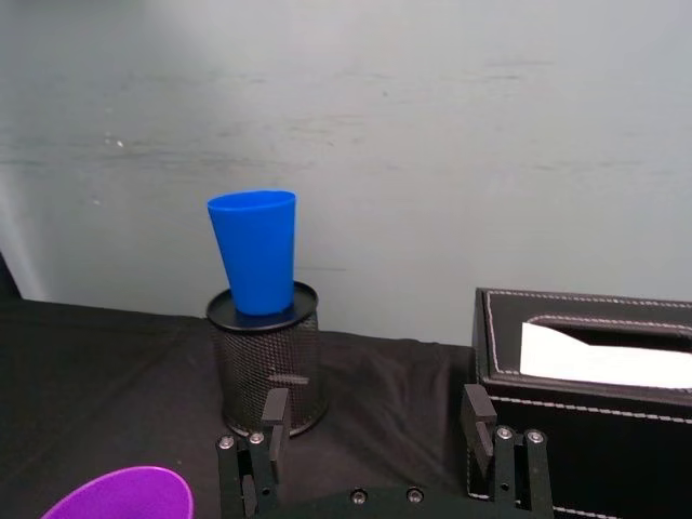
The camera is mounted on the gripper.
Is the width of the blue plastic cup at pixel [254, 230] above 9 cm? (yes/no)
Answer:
no
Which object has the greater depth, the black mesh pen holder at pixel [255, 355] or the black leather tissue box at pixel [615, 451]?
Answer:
the black mesh pen holder
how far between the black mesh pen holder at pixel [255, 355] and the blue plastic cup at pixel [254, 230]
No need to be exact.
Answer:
9 cm
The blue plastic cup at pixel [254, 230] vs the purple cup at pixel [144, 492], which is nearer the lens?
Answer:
the purple cup
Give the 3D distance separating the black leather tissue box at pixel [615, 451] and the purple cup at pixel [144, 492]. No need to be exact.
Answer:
24 cm
